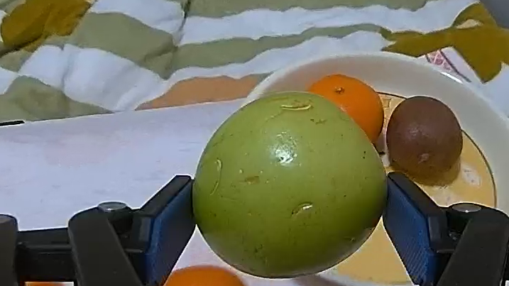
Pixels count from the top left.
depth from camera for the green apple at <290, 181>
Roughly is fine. 12 centimeters
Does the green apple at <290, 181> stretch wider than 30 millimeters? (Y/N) Y
